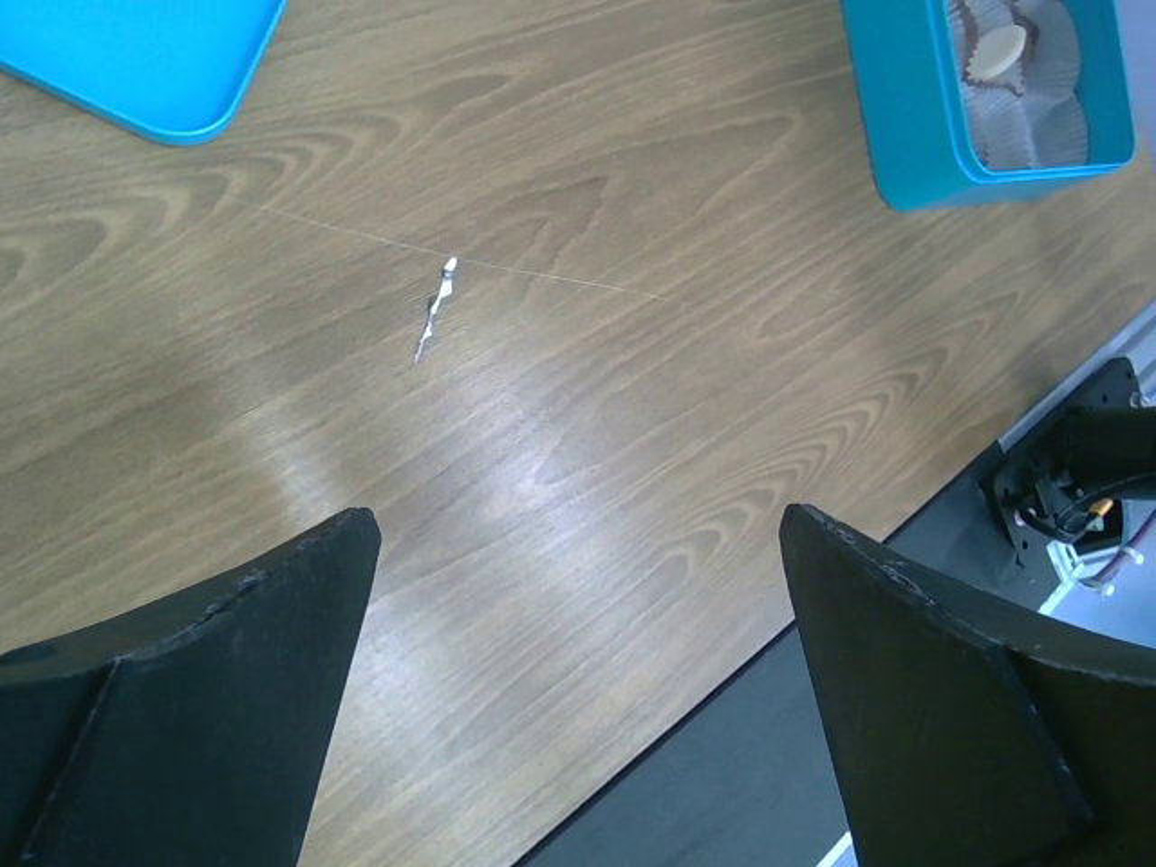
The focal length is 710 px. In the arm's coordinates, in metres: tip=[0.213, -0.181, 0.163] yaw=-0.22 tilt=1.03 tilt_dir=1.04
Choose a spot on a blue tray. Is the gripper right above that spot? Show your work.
Blue tray: pixel (163, 67)
Spot straight below the gripper: (410, 509)
Gap right in the picture: about -0.092 m
Gap up in the picture: about 0.159 m
Picture right, in the arm's axes = (cos(yaw), sin(yaw)) = (cos(-0.22), sin(-0.22)) = (0.976, -0.218)
Picture up, in the arm's axes = (-sin(yaw), cos(yaw)) = (0.218, 0.976)
Move = gap right * picture right + gap up * picture up = -0.092 * (0.976, -0.218) + 0.159 * (0.218, 0.976) = (-0.055, 0.175) m
Target = tip + move = (0.213, -0.181) + (-0.055, 0.175) = (0.158, -0.006) m
Length of the move = sqrt((-0.055)^2 + 0.175^2) = 0.183 m
Lined up (within 0.02 m)? 0.183 >= 0.02, so no
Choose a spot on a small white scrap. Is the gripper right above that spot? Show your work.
Small white scrap: pixel (447, 270)
Spot straight below the gripper: (410, 509)
Gap right in the picture: about 0.013 m
Gap up in the picture: about 0.100 m
Picture right, in the arm's axes = (cos(yaw), sin(yaw)) = (cos(-0.22), sin(-0.22)) = (0.976, -0.218)
Picture up, in the arm's axes = (-sin(yaw), cos(yaw)) = (0.218, 0.976)
Move = gap right * picture right + gap up * picture up = 0.013 * (0.976, -0.218) + 0.100 * (0.218, 0.976) = (0.034, 0.095) m
Target = tip + move = (0.213, -0.181) + (0.034, 0.095) = (0.247, -0.086) m
Length of the move = sqrt(0.034^2 + 0.095^2) = 0.101 m
Lined up (within 0.02 m)? 0.101 >= 0.02, so no
